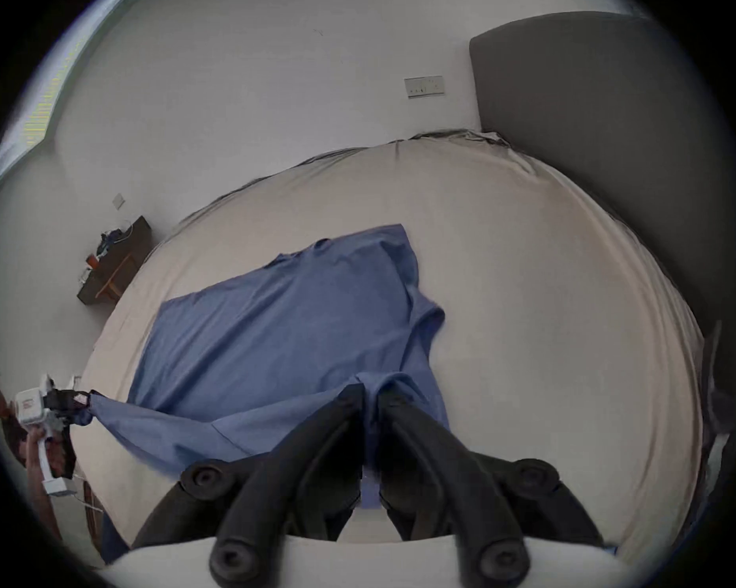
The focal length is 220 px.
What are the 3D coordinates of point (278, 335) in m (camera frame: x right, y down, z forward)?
(-0.123, 0.057, 0.293)

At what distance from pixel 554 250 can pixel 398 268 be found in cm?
25.8

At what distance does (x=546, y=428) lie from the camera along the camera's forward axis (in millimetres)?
142

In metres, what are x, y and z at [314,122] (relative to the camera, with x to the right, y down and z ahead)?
(-0.254, -0.813, 0.840)

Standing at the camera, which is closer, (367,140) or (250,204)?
(250,204)

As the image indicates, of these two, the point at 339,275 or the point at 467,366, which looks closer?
the point at 467,366

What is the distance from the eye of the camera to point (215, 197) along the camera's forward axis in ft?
3.52

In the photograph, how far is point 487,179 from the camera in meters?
0.46

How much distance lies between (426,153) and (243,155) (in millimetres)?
925

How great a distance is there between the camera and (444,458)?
0.171 ft

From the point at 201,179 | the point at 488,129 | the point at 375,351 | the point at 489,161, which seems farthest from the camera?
the point at 201,179

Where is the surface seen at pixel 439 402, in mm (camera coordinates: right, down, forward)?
(67, 101, 188)

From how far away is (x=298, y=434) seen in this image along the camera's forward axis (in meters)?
0.07

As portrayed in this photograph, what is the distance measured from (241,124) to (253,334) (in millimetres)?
1127

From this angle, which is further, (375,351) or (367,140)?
(367,140)

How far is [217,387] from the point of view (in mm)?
257

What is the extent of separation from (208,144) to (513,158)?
1.41m

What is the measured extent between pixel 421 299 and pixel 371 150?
867mm

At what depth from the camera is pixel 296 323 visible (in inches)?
11.73

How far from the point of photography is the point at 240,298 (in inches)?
14.51

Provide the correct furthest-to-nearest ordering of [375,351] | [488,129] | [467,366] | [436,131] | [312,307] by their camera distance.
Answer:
[436,131]
[488,129]
[312,307]
[375,351]
[467,366]

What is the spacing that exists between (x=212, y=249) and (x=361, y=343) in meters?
0.61

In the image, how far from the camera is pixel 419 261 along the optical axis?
0.33 meters
